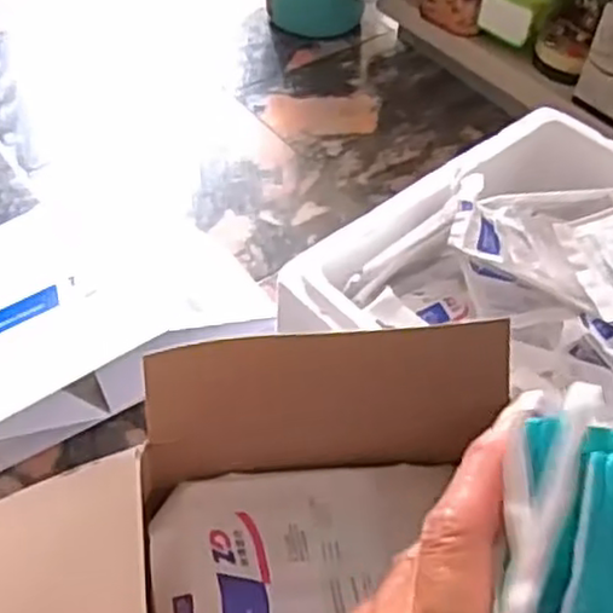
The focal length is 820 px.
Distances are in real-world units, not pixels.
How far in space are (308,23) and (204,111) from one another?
0.252 m

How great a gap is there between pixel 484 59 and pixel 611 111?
0.253 m

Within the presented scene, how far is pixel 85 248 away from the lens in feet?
3.588

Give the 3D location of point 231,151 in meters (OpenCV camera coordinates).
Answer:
(-0.122, -0.253, 1.321)

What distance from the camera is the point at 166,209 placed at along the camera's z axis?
1224 millimetres

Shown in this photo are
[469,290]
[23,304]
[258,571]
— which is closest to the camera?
[258,571]

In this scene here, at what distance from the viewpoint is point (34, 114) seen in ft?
4.453

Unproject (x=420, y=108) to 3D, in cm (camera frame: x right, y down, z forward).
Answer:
(19.1, -33.4, 136.1)

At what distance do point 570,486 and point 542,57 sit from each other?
1.206 meters

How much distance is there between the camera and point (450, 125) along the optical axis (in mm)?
1367

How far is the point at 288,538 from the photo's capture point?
41.7 cm

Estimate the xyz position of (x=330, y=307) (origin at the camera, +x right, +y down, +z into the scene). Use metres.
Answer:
(0.022, 0.001, 0.752)

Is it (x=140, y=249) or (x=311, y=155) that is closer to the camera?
(x=140, y=249)

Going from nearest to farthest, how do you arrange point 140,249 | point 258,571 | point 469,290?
1. point 258,571
2. point 469,290
3. point 140,249

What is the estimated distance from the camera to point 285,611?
0.394 metres

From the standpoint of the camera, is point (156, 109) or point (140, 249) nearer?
point (140, 249)

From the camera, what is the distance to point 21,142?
1309mm

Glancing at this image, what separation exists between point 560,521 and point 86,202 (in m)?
1.087

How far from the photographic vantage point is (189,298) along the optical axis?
1020 millimetres

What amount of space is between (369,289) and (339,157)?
59.3 centimetres

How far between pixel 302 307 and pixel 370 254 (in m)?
0.081

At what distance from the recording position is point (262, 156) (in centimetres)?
131.5
